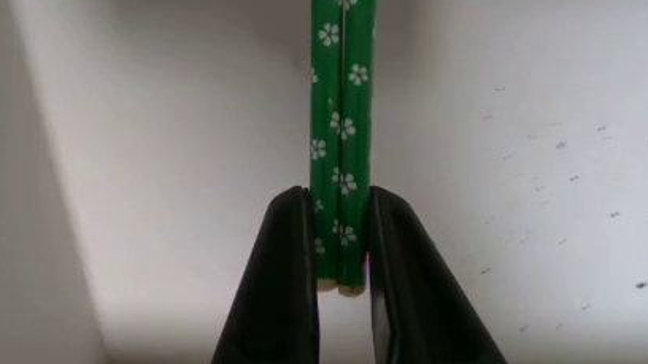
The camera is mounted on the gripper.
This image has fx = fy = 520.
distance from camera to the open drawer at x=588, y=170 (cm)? Around 17.1 cm.
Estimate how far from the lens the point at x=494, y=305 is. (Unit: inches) Around 7.7 in.
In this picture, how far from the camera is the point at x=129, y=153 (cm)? Around 17.1 cm.
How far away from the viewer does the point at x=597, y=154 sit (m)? Around 0.168 m.
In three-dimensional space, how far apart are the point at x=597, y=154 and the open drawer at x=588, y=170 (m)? Around 0.006 m.
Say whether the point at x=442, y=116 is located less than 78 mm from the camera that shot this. Nope.
